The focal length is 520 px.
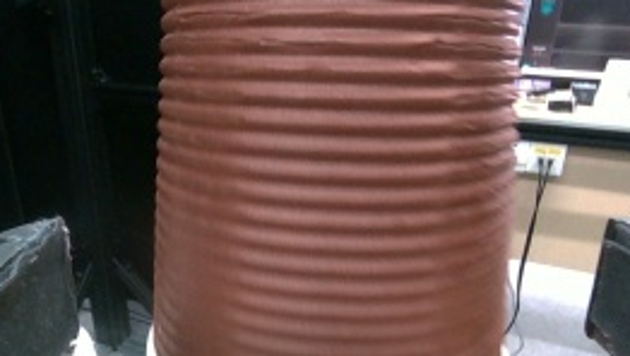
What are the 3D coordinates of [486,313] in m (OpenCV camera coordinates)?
(0.033, 0.026, 0.100)

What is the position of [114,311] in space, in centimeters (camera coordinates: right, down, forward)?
(-57.9, 38.5, 145.8)

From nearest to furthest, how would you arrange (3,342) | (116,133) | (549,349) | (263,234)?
(3,342), (263,234), (116,133), (549,349)

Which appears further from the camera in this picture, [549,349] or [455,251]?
[549,349]

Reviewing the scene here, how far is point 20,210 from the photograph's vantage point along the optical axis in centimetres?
122.5

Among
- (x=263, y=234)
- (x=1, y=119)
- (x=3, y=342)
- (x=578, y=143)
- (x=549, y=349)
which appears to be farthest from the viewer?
(x=549, y=349)

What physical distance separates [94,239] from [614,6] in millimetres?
1595

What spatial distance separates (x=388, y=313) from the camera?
0.087m

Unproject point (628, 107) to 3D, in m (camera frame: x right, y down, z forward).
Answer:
(0.790, -0.177, 1.368)

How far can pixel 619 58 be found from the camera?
1597 millimetres

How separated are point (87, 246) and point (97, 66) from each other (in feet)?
1.565

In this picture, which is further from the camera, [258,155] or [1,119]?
[1,119]

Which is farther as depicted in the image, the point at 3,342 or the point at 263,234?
the point at 263,234

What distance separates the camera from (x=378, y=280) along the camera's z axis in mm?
86

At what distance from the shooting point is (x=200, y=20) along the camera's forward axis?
0.300 ft

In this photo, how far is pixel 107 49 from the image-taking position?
4.041ft

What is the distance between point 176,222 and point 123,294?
5.015 ft

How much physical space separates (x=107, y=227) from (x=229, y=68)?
140.6cm

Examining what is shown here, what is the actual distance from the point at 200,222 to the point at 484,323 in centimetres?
5.7

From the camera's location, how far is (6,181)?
1.178m

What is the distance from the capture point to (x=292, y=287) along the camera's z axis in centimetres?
8.7

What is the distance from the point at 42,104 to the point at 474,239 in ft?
4.326

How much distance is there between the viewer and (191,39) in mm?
94
